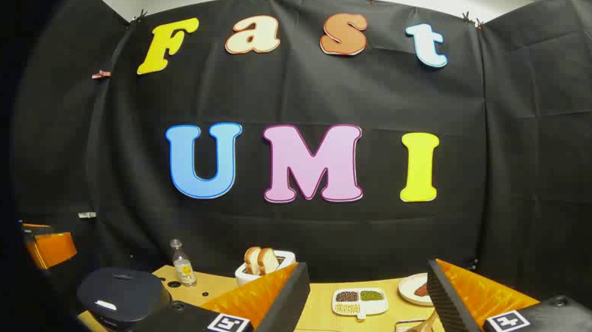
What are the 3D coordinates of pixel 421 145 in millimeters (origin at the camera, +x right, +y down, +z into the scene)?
(518, -98, 912)

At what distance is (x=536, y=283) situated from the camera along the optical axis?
48.9 centimetres

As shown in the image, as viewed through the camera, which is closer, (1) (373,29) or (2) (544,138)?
(2) (544,138)

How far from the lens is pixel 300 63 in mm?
949

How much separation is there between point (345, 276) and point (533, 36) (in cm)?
164.3

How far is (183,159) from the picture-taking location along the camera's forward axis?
928 mm

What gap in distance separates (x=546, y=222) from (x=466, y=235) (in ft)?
1.308

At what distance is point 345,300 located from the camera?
0.619 m

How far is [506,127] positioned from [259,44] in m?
1.262

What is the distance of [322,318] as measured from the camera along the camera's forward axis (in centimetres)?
55.1

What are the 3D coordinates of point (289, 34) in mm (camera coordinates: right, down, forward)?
(-75, -673, 967)

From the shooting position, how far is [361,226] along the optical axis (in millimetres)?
891

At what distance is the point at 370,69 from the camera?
94.4cm

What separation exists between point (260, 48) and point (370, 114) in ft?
1.977

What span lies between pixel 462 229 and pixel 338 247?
58.3 centimetres

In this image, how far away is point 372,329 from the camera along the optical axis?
46.4 centimetres

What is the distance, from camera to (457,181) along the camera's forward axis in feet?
2.950

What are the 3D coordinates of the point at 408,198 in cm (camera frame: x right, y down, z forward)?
(44.8, 15.3, 89.8)

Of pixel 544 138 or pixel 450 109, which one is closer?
pixel 544 138

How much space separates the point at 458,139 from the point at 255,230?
0.985 meters
